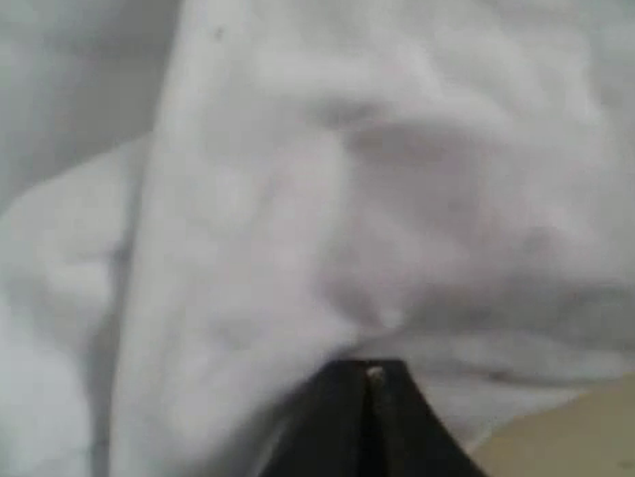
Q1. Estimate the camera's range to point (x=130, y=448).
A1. 10.6 cm

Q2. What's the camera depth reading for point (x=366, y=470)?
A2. 9.9 cm

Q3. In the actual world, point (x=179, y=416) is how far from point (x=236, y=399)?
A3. 0.9 cm

